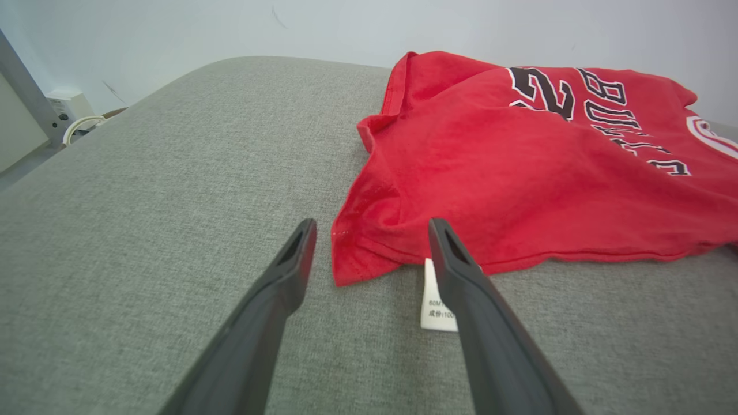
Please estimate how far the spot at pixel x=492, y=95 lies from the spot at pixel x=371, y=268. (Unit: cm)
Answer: The distance is about 18.0 cm.
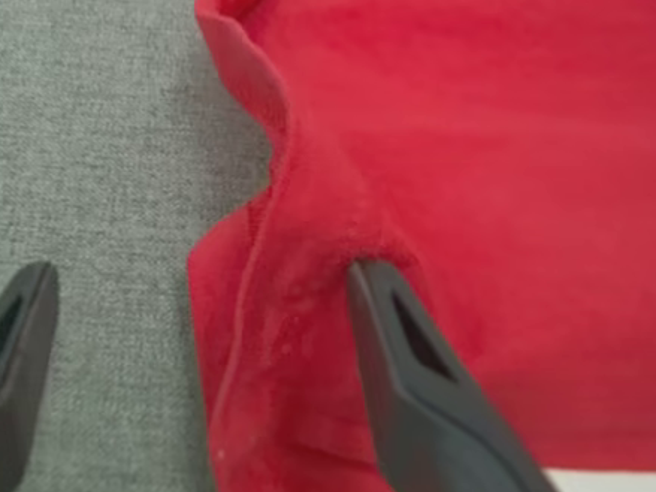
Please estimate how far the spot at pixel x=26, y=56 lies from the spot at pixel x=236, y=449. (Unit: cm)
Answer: The distance is about 11.0 cm.
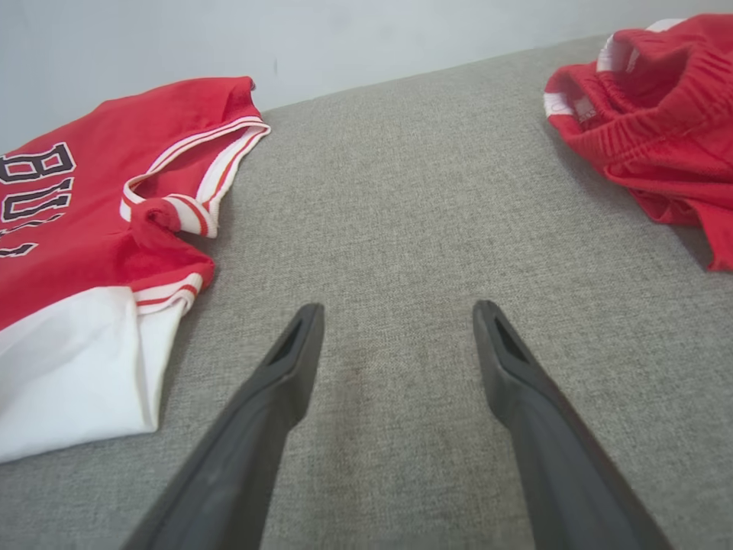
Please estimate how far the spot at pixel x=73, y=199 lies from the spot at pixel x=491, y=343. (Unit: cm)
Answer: The distance is about 30.4 cm.
